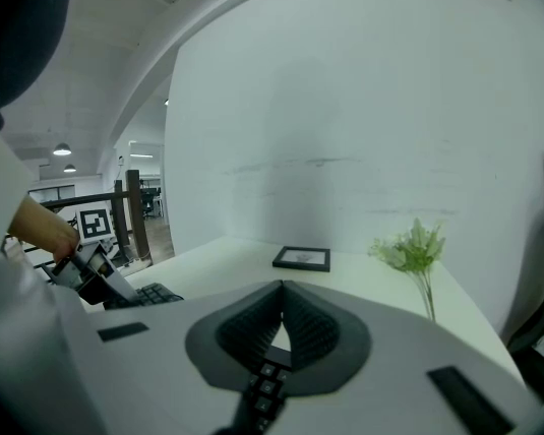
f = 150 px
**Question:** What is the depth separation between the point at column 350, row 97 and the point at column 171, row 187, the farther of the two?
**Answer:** The additional distance from the camera to the point at column 171, row 187, beyond the point at column 350, row 97, is 49.8 cm.

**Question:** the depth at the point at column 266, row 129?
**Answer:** The z-distance from the camera to the point at column 266, row 129 is 49.7 cm.

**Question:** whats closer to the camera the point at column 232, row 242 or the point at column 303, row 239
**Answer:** In the depth comparison of the point at column 232, row 242 and the point at column 303, row 239, the closer one is the point at column 303, row 239.

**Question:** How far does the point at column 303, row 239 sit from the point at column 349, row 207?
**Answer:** The point at column 303, row 239 lies at a distance from the point at column 349, row 207 of about 18.5 cm.

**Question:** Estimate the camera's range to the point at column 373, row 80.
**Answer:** From the lens, the point at column 373, row 80 is about 30.0 cm away.

